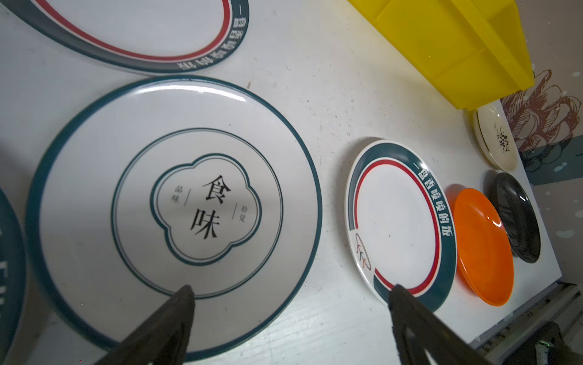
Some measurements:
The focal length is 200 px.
**Question:** From the camera's viewpoint, is point (461, 227) closer in than point (143, 63)?
**Answer:** no

**Question:** how far away is point (493, 261) from the camera in this shot
Roughly is fine. Reply in plain English.
**Answer:** About 0.31 m from the camera.

**Question:** Say which is more distant from the camera: point (208, 103) or point (383, 62). Reply in plain English.
**Answer:** I think point (383, 62).

**Question:** Which is the far one, point (441, 116) or point (338, 157)? Reply in plain English.
**Answer:** Point (441, 116) is farther.

